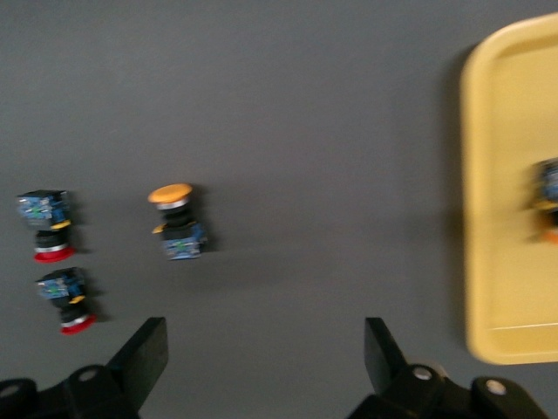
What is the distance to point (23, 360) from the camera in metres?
0.486

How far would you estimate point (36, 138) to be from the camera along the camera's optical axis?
360 millimetres

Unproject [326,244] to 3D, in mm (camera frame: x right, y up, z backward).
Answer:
(48, -37, -365)

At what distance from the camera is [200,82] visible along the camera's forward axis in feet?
1.050

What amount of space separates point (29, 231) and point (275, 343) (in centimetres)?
33.1

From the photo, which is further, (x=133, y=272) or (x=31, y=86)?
(x=133, y=272)

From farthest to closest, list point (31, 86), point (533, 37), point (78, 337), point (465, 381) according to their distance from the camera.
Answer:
point (78, 337) > point (465, 381) > point (31, 86) > point (533, 37)

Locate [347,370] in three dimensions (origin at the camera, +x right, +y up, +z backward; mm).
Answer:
(83, -202, -424)

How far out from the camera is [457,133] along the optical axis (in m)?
0.308

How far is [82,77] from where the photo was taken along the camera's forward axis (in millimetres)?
331

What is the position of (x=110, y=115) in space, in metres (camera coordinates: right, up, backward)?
(-0.175, 0.097, -0.342)

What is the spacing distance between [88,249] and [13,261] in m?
0.110

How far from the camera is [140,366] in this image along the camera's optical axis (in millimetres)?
124

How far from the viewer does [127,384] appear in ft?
0.379

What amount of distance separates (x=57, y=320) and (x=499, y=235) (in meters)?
0.547

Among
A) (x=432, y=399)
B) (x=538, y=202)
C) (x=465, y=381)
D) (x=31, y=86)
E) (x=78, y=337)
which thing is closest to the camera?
(x=432, y=399)

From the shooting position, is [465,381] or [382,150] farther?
[465,381]

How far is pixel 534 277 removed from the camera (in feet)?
1.143

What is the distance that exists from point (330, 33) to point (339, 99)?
0.057 metres

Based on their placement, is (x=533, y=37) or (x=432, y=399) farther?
(x=533, y=37)

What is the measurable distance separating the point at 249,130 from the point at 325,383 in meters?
0.333

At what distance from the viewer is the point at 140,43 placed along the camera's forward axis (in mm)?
313

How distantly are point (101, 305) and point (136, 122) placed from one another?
247 mm
